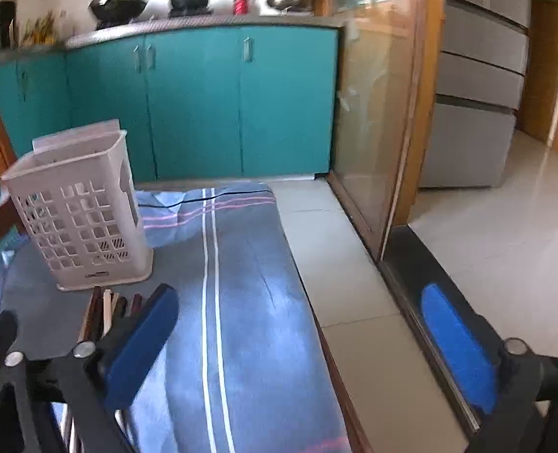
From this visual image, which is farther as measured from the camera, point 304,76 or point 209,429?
point 304,76

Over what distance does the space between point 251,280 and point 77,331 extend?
198mm

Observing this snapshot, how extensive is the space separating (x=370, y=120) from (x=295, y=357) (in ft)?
3.044

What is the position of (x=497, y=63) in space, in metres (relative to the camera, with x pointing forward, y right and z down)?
(1.016, 1.075, -0.785)

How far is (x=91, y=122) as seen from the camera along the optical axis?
3.715 ft

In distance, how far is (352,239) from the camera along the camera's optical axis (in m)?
1.103

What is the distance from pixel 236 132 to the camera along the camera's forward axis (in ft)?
4.183

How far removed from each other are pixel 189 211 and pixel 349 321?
58.2cm

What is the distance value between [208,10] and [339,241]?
1.244 metres

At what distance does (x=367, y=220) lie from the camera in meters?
1.058

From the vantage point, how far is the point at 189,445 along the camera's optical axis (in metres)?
0.165

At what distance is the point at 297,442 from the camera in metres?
0.161

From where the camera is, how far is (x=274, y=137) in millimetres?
1311

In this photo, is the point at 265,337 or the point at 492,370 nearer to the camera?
the point at 492,370

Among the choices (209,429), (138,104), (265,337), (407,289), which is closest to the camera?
(209,429)

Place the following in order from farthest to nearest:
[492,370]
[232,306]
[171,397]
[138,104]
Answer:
[138,104]
[232,306]
[171,397]
[492,370]

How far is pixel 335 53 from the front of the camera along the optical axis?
112.3 cm

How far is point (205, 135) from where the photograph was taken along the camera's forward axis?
126.5 centimetres

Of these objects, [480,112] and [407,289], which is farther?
[480,112]

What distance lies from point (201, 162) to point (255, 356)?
1.225m

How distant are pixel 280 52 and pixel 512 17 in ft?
4.021

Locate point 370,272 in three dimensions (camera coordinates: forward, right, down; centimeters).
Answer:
(95.2, 29.9, 15.7)

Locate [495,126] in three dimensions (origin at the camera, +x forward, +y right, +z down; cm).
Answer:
(119.8, 112.8, -50.2)
